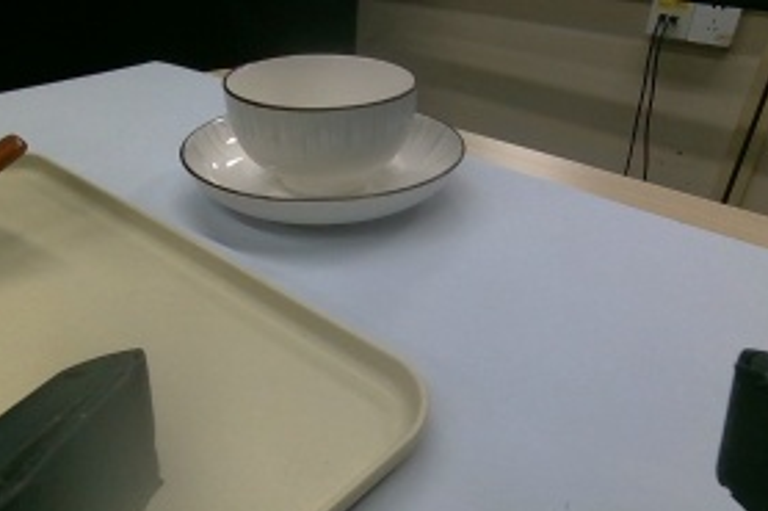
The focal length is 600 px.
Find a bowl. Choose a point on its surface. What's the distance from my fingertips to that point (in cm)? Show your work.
Where the fingertips would meet: at (430, 365), depth ≈ 11.2 cm
Bowl: at (332, 136), depth ≈ 31.8 cm
Forward = object depth - fingertip depth = 31.8 - 11.2 = 20.6 cm
Right of the fingertips ≈ -3.5 cm
Down from the fingertips ≈ -10.9 cm
Straight-line distance = sqrt(forward^2 + right^2 + down^2) = sqrt(20.6^2 + (-3.5)^2 + (-10.9)^2) = 23.6 cm
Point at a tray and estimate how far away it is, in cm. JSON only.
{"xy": [40, 280], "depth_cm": 30.0}
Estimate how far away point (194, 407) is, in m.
0.231
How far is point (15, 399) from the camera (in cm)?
23.3
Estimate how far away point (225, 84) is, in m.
0.339
